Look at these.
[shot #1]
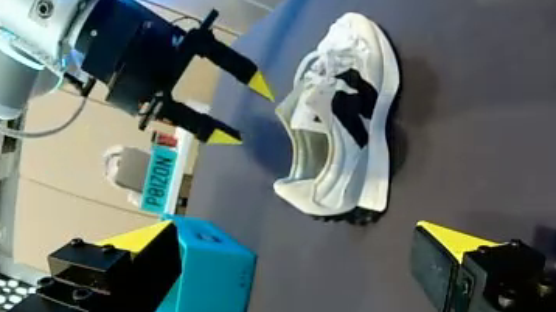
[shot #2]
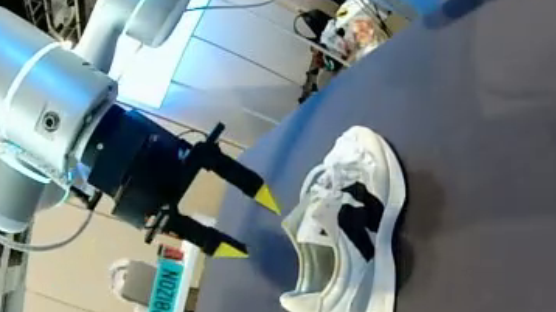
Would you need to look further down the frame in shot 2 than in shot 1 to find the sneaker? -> yes
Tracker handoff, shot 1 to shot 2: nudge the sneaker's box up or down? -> down
